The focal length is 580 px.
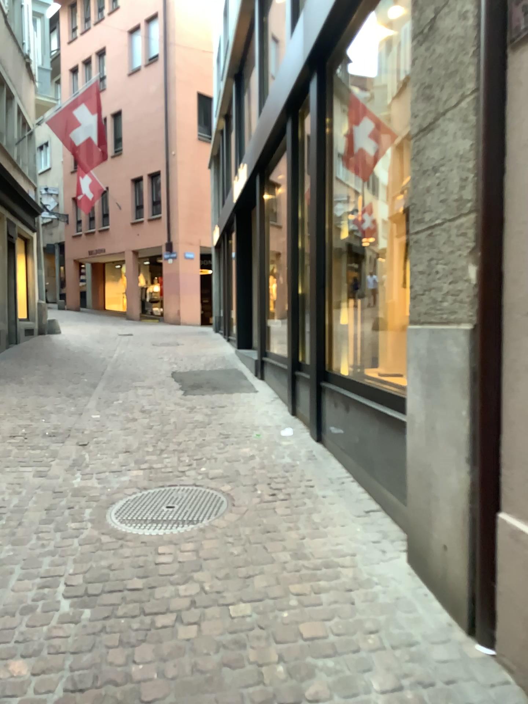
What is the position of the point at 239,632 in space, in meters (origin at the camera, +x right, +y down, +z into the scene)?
(-0.09, 1.09, 2.19)

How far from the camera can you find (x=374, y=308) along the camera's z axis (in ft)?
16.3

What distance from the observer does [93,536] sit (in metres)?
3.06

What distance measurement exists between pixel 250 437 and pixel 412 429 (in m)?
2.52

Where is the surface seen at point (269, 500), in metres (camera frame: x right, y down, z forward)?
(0.04, 0.94, 3.51)

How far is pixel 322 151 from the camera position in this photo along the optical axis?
4.76m

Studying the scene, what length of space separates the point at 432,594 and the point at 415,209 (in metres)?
1.61

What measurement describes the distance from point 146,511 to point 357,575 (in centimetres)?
135

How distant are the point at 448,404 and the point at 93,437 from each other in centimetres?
346

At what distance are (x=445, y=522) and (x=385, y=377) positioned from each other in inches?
103

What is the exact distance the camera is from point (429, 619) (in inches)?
88.6

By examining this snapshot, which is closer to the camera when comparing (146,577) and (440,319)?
(440,319)

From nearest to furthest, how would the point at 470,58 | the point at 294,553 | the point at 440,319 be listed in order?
the point at 470,58 < the point at 440,319 < the point at 294,553

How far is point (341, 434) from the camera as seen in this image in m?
4.16

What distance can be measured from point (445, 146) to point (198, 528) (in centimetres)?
224

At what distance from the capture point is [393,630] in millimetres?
2178

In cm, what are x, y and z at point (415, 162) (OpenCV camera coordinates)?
(64, -77, 245)

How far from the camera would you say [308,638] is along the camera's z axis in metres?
2.14

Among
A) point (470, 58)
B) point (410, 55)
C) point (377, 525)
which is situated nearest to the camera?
point (470, 58)

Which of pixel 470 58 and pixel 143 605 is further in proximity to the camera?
pixel 143 605

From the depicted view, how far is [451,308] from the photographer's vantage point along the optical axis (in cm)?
223

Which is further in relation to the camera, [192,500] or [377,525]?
[192,500]

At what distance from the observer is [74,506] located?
3.47m
